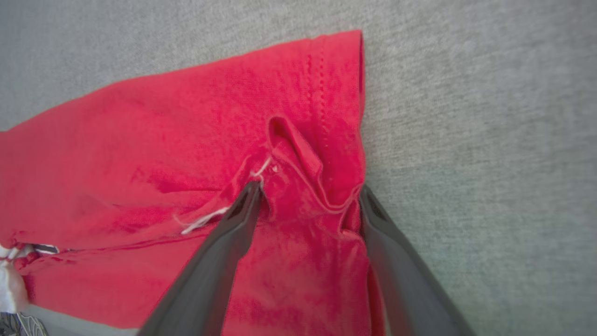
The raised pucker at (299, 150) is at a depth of 3.6 inches.
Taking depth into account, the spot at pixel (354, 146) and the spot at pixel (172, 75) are 3.7 inches apart.
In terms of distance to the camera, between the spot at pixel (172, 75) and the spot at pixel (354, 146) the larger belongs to the spot at pixel (172, 75).
